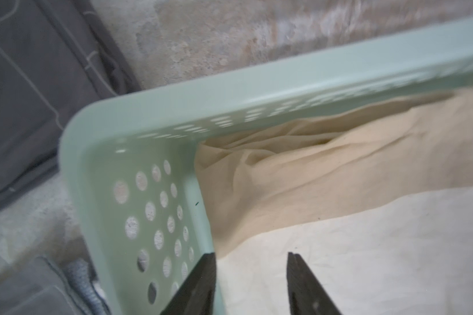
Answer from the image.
1. What is the depth gap between the gripper fingertips and the beige cloth at pixel 284,175, along the approach direction only?
About 4.7 cm
2. Which way and how far, horizontally and vertically, to line the fingers up with the beige cloth at pixel 284,175?
2.0 cm right; 1.2 cm up
